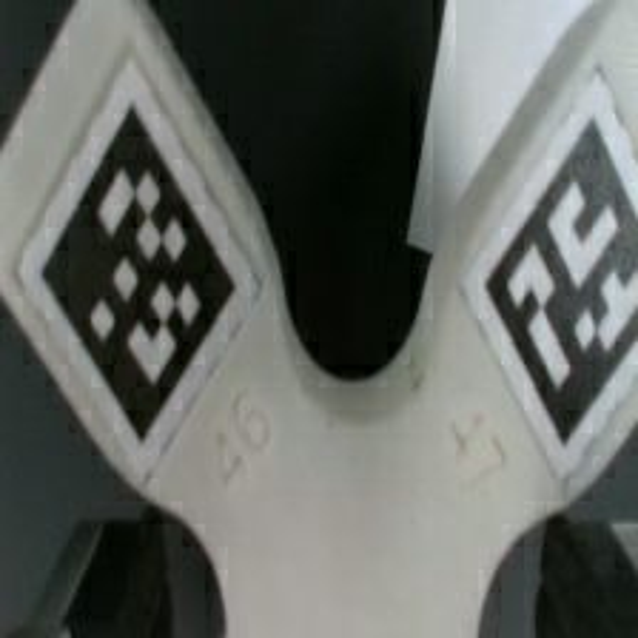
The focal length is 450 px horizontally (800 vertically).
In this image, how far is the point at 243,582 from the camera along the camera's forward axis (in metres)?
0.07

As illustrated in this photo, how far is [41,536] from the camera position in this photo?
0.11m

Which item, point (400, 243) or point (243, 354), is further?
point (400, 243)

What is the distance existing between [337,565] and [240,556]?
0.01m

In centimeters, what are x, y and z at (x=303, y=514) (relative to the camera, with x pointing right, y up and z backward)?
(-0.3, -1.7, -6.8)

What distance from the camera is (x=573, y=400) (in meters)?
0.07

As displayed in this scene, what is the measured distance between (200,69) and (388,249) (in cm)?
4.8

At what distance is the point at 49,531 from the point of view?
4.47 inches

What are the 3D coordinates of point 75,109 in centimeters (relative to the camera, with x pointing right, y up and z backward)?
(-3.3, 1.5, -6.0)

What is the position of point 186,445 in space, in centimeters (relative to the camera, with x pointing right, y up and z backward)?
(-2.0, -1.1, -6.6)

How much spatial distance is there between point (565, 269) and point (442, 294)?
1.7cm

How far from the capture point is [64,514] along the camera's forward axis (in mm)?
113

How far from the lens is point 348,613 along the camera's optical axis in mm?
70

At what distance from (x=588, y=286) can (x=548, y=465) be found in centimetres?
1.6

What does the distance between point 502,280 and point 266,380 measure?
3.5cm

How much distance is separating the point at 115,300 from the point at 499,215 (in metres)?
0.05

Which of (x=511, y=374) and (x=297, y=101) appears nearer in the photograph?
(x=511, y=374)

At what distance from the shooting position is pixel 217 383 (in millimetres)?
65

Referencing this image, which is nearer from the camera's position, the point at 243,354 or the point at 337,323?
the point at 243,354

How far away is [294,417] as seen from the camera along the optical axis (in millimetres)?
66

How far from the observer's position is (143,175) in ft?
0.20
